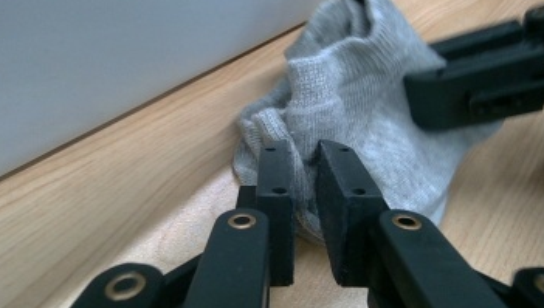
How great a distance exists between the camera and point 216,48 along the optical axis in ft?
0.46

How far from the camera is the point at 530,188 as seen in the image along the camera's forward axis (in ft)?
0.50

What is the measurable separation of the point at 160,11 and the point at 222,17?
0.03m

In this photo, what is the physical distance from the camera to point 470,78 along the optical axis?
98 mm

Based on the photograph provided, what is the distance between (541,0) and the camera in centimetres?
27.6

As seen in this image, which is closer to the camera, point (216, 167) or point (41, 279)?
point (41, 279)

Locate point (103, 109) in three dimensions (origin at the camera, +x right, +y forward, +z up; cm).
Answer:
(-5.9, 11.6, 1.6)

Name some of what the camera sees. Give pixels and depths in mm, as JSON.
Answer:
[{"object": "sock", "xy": [354, 112], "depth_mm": 101}]

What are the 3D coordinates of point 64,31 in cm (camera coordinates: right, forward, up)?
(-5.4, 8.6, 3.2)

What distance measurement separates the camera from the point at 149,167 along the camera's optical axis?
0.12 metres

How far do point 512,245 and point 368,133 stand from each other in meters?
0.08

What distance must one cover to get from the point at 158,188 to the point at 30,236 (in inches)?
1.54

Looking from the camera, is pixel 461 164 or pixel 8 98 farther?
pixel 461 164

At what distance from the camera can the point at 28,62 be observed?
3.34 inches

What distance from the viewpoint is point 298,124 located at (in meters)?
0.09

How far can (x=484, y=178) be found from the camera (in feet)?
0.49

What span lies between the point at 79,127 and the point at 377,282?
0.345 feet

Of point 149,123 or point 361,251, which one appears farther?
point 149,123
